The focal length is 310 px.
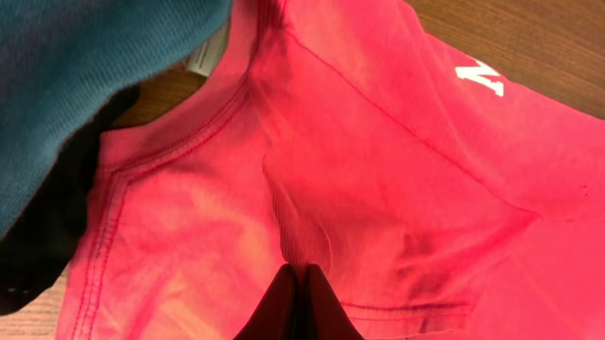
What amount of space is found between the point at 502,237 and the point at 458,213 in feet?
0.139

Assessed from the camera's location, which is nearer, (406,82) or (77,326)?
(77,326)

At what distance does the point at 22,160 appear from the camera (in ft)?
0.284

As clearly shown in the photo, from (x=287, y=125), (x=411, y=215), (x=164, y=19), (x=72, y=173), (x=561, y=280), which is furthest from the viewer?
(x=561, y=280)

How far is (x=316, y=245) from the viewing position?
18.0 centimetres

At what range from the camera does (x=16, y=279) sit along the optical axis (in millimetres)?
105

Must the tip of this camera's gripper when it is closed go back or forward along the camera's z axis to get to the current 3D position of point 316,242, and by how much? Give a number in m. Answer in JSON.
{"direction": "forward", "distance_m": 0.085}

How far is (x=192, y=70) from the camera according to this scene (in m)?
0.160

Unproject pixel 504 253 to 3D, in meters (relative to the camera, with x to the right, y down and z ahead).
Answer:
(0.147, 0.060, 0.221)

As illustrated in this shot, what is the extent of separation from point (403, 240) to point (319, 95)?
104mm

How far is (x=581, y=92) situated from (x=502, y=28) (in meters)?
0.095

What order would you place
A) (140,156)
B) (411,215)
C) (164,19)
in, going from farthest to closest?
(411,215)
(140,156)
(164,19)

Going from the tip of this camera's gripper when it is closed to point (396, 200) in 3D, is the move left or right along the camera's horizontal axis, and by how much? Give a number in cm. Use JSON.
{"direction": "right", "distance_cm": 6.0}

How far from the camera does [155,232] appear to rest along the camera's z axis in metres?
0.152

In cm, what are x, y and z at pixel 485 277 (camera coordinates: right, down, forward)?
(13.1, 7.6, 21.8)

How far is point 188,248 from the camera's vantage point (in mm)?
158

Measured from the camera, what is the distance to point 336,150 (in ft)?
0.583

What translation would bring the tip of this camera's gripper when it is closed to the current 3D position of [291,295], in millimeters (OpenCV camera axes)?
(-2, -4, -21)

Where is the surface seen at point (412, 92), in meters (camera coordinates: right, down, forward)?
(0.068, -0.049, 0.190)

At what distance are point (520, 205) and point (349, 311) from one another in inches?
5.96

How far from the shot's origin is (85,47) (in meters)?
0.077

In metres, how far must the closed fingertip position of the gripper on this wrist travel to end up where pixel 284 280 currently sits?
0.016

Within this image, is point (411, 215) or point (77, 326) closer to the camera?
point (77, 326)

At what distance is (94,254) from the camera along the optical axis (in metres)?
0.141

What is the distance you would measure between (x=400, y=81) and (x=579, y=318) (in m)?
0.251

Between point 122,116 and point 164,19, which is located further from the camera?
point 122,116

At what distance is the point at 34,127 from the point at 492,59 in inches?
10.37
